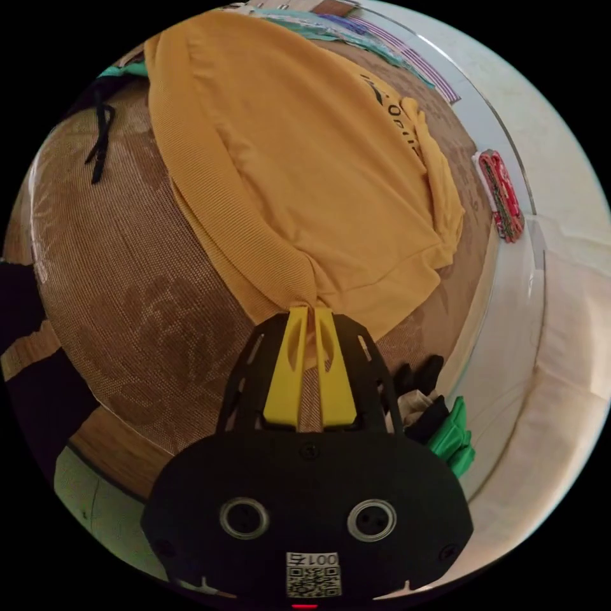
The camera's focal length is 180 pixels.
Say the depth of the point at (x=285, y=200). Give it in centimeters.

16.5cm

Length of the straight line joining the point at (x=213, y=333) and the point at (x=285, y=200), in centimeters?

15.0cm

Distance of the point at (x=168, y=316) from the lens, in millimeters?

134mm

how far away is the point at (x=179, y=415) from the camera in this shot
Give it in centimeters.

14.0cm

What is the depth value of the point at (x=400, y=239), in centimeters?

23.3cm

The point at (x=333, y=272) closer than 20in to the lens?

yes

